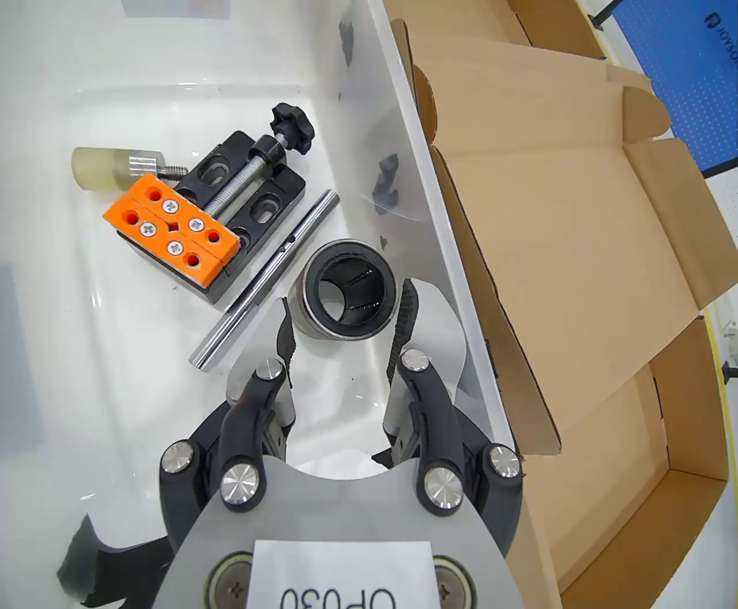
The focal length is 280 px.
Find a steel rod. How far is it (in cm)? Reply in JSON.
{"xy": [266, 278], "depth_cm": 19.0}
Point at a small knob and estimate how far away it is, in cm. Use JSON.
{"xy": [111, 169], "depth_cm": 16.8}
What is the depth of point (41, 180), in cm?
16.3
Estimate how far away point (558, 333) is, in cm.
19.3
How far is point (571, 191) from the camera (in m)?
0.235
